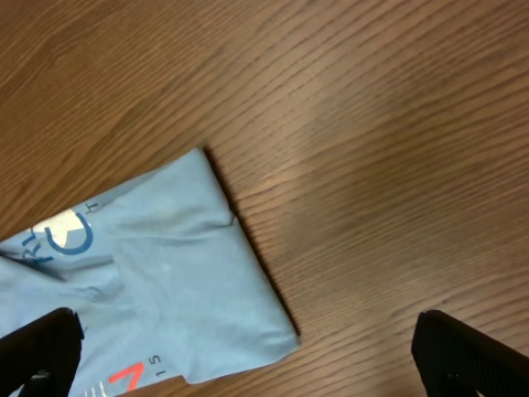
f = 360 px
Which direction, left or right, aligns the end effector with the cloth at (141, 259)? left
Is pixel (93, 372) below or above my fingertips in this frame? below
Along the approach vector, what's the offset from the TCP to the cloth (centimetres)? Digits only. 22.0
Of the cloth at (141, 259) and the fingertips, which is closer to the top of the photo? the cloth at (141, 259)
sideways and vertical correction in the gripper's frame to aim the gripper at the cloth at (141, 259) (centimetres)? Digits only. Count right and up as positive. (-10.5, -13.0)
